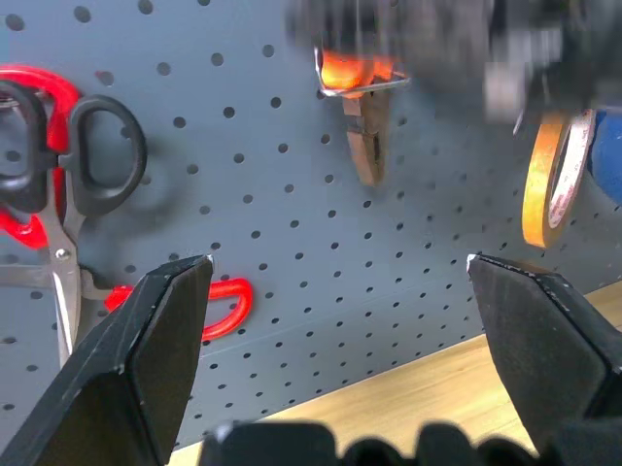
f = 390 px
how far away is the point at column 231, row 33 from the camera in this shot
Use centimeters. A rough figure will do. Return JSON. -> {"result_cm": 17}
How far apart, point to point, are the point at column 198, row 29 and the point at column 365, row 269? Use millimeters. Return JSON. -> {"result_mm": 181}
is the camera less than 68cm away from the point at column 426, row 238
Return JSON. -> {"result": true}
